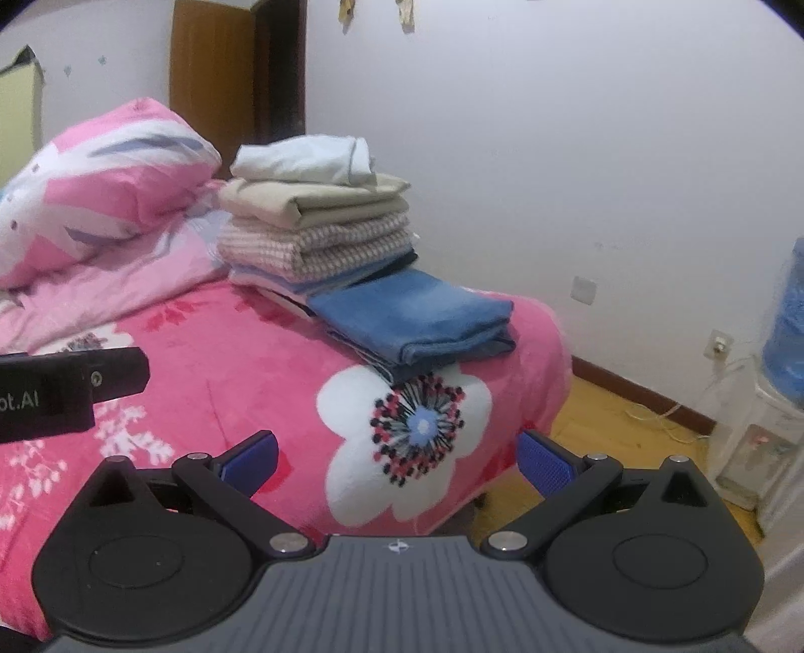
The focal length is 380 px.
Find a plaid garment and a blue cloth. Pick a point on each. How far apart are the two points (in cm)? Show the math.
Plaid garment: at (327, 250), depth ≈ 50.0 cm
Blue cloth: at (408, 316), depth ≈ 46.3 cm
Gap across the image ≈ 14.5 cm
Depth gap = 50.0 − 46.3 = 3.7 cm
Distance = √(gap across the image² + depth gap²) = √(14.5² + 3.7²) = 15.0 cm
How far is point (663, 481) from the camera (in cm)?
6.7
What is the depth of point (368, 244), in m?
0.543
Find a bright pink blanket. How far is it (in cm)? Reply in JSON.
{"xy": [235, 365], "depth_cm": 44.8}
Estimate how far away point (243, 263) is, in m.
0.562
